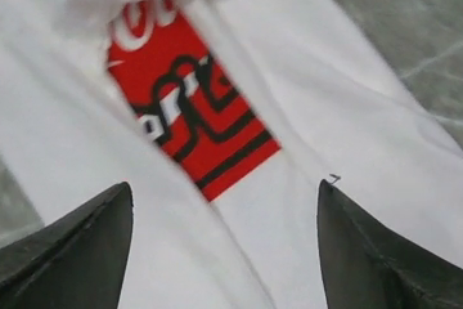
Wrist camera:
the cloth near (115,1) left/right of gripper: Left.
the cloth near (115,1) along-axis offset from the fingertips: 21.4 cm.
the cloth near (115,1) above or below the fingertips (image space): Above.
